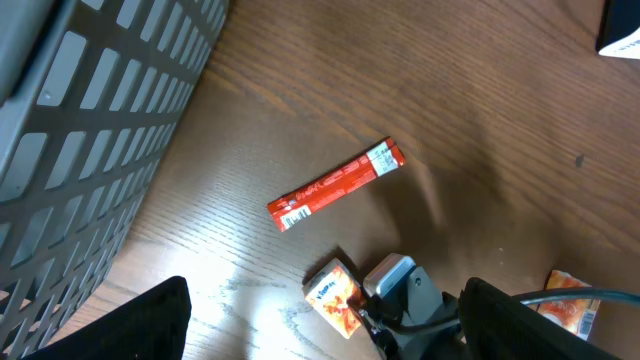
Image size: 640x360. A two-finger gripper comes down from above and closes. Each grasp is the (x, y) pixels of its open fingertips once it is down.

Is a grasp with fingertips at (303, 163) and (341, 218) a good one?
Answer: Yes

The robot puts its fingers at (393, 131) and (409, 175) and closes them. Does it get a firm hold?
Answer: No

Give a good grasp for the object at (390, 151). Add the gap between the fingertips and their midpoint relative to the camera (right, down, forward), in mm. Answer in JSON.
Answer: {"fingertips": [[325, 164], [346, 202]], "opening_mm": 50, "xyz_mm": [15, 4, 362]}

